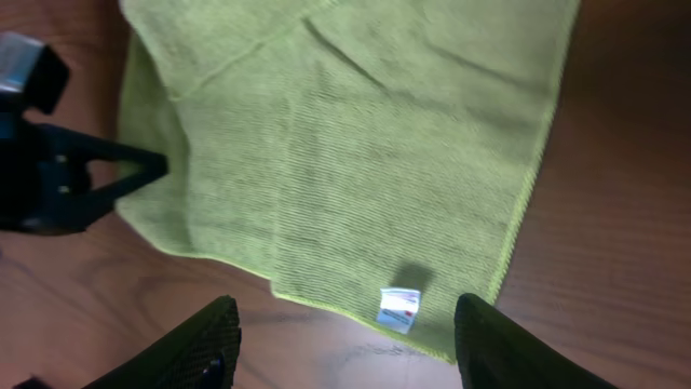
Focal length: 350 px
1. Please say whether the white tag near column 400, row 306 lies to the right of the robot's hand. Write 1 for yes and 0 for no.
1
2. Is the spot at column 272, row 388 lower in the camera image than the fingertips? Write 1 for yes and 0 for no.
1
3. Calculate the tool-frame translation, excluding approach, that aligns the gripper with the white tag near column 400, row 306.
Right 3.4 cm / down 7.6 cm
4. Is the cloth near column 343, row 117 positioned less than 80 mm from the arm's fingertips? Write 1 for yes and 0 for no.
0
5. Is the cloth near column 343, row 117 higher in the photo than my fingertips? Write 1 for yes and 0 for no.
1
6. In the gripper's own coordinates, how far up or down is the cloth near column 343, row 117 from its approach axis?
Up 2.4 cm
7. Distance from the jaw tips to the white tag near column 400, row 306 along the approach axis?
Roughly 8.9 cm
